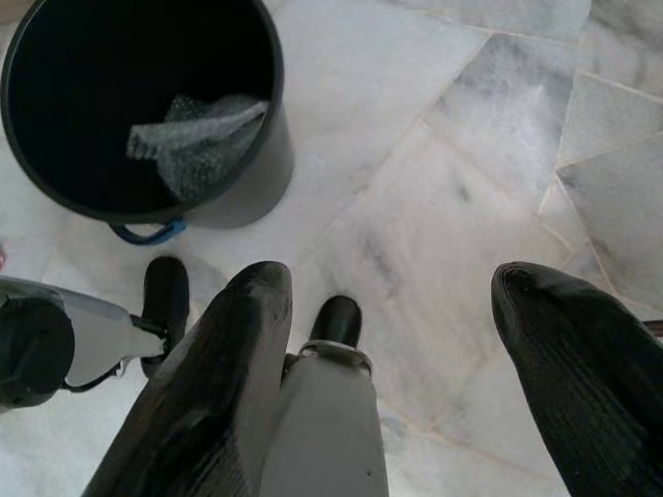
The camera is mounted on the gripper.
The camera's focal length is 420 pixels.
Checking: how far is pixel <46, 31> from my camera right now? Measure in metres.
~0.459 m
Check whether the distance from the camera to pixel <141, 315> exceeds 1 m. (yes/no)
No
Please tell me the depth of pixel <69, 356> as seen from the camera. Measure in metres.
~0.357 m
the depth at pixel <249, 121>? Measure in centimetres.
~56.1 cm
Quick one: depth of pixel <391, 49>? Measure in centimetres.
~66.5 cm
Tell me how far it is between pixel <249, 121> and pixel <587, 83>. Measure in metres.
~0.523 m
